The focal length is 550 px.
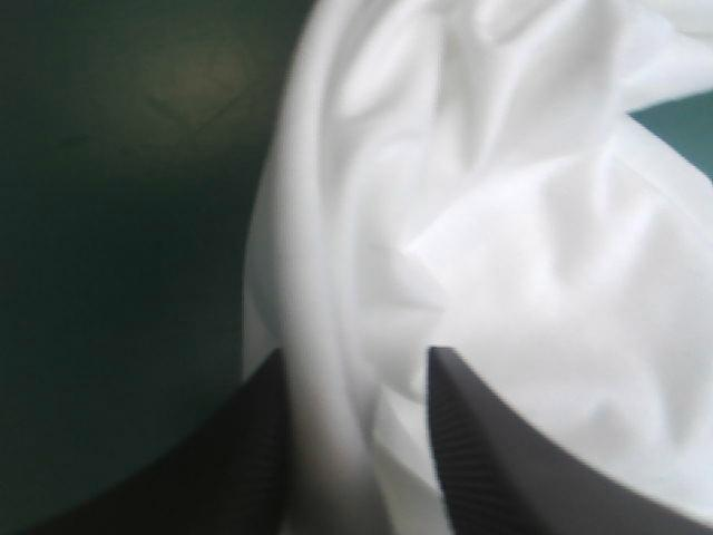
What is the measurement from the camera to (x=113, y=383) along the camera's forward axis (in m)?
0.162

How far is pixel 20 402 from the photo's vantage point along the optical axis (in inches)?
6.31

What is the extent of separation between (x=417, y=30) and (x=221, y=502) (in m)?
0.156

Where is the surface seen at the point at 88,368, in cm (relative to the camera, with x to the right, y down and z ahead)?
(-7.8, 3.7, 16.2)

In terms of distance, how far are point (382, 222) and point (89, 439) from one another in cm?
10.6

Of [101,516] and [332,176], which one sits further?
[332,176]

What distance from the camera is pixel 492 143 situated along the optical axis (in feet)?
0.580

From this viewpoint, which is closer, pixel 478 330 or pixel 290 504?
pixel 290 504

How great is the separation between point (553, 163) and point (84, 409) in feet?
0.542

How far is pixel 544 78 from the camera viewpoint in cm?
18.5

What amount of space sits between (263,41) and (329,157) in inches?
1.67

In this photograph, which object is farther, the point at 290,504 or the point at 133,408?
the point at 133,408

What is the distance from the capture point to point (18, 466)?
0.159 metres

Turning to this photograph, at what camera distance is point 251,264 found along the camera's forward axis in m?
0.163

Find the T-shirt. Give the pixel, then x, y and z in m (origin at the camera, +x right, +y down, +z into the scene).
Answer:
(501, 223), at (0.048, -0.006, 0.181)

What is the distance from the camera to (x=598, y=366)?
0.180 metres

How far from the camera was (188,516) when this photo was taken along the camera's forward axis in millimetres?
63

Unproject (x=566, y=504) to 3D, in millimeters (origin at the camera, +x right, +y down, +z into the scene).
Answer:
(25, 31, 65)
